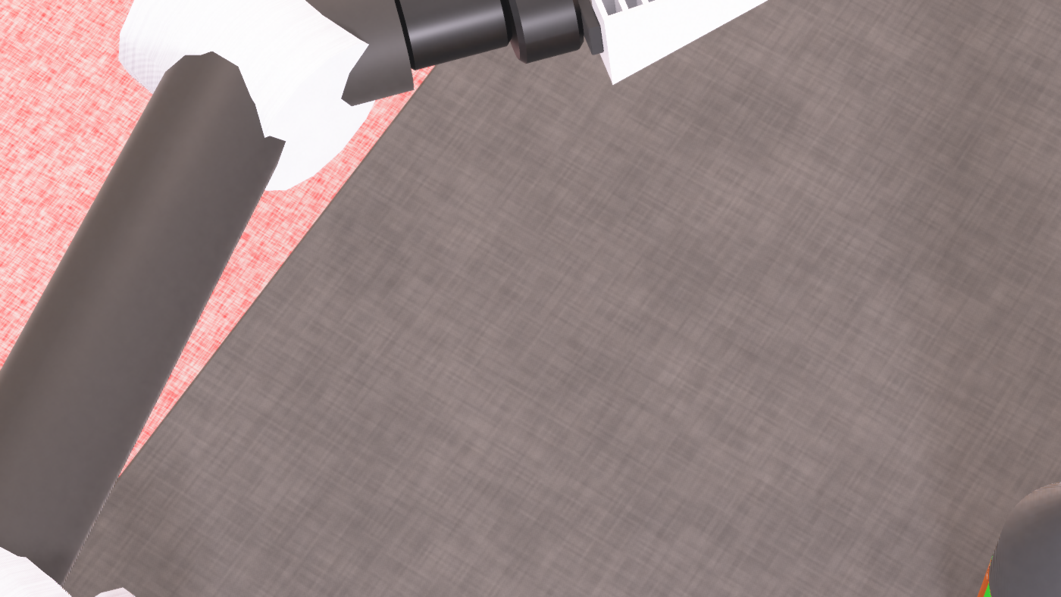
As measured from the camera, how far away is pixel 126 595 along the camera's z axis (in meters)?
1.43

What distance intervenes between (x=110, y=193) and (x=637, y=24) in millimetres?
254

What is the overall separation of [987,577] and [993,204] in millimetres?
329

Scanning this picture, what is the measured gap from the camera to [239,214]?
1310 mm

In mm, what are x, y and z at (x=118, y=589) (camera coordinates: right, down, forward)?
(-202, 143, 1428)

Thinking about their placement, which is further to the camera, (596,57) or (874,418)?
(596,57)

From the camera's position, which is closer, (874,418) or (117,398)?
(117,398)

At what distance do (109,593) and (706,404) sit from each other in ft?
1.21

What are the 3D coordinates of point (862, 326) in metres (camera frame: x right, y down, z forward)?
(0.186, 0.016, 1.637)

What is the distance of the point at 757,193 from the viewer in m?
1.68

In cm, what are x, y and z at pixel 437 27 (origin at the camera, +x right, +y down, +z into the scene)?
(-4.3, -12.6, 135.8)

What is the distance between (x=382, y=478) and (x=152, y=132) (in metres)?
0.34

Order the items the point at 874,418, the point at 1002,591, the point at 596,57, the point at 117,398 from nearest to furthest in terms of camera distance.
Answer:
1. the point at 117,398
2. the point at 1002,591
3. the point at 874,418
4. the point at 596,57

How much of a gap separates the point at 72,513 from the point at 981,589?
47.1 cm

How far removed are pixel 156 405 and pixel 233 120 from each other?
3.757 feet

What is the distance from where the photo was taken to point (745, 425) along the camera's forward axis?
1.61 meters

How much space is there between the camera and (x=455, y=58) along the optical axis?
4.520ft

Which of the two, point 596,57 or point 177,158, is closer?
point 177,158

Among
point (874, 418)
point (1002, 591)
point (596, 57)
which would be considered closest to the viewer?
point (1002, 591)

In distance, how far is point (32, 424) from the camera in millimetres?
1210

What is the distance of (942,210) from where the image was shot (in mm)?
1671

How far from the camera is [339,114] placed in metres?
1.37

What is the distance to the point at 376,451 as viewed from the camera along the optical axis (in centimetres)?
160.0
